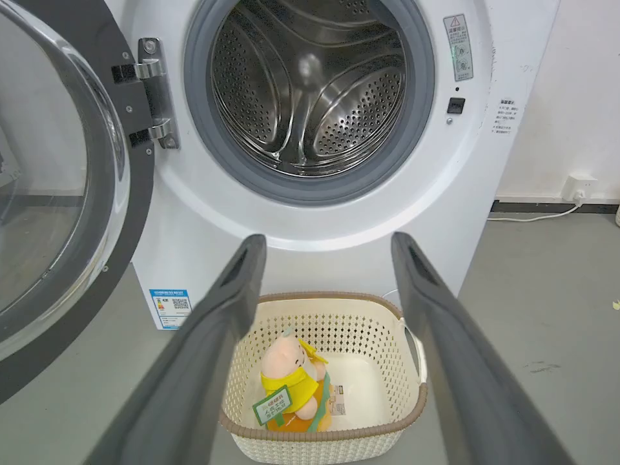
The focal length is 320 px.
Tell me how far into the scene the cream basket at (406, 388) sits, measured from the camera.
47.1 centimetres
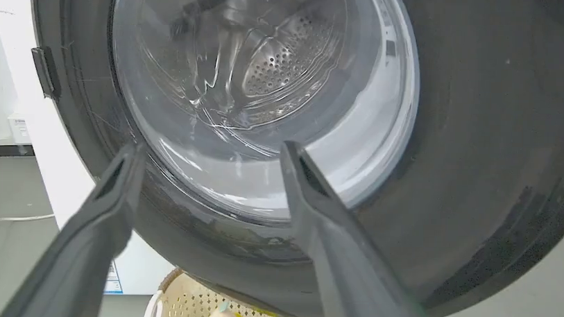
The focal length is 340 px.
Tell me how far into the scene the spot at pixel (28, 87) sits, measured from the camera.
37.5 centimetres
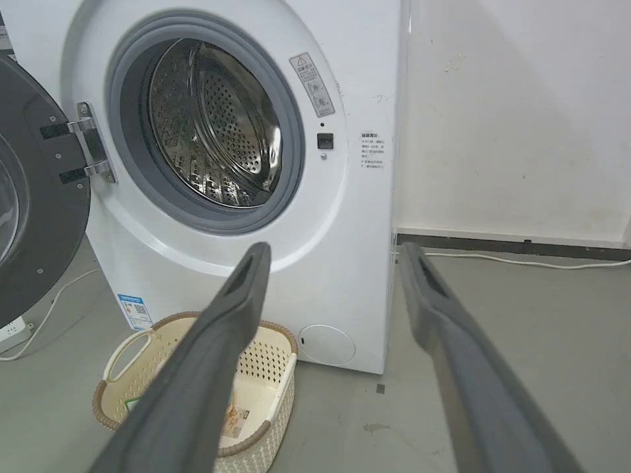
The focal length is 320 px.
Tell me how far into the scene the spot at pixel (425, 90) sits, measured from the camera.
83.8 centimetres
